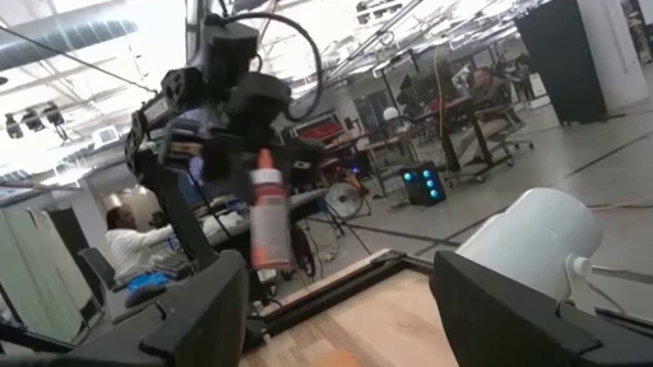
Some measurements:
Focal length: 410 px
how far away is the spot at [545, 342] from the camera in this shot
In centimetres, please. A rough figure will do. 7 cm.
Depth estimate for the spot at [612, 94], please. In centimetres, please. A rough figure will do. 475 cm.
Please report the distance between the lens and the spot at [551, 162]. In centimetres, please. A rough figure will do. 442 cm.
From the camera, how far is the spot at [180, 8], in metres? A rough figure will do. 3.77 m.
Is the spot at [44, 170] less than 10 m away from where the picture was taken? Yes.
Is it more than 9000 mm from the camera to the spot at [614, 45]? No.
